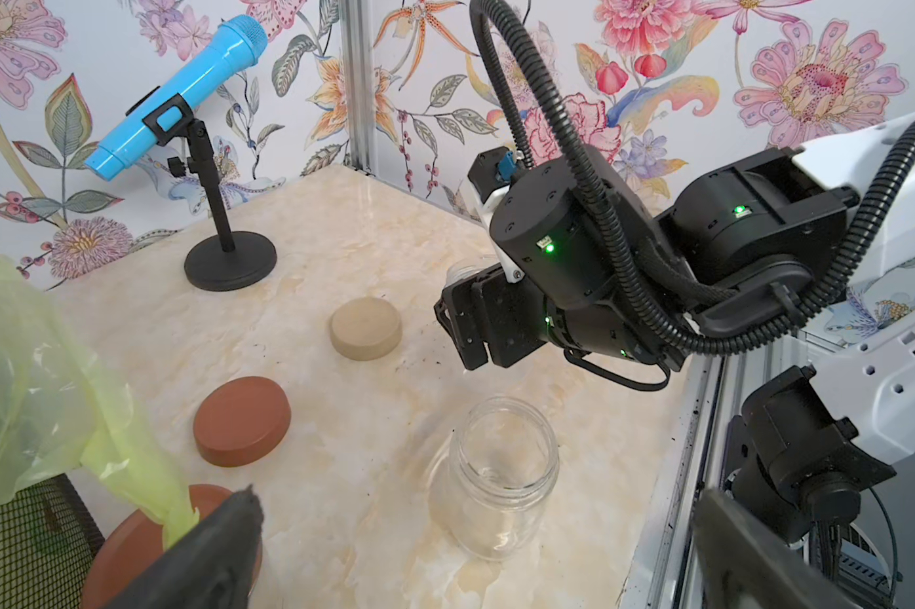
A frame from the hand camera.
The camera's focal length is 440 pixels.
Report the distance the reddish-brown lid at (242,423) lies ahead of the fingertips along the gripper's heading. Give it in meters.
0.245 m
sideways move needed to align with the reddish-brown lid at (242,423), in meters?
Left by 0.221 m
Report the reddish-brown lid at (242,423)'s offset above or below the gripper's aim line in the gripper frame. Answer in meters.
Down by 0.220 m
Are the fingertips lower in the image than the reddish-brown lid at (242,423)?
Yes
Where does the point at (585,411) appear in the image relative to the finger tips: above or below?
Above
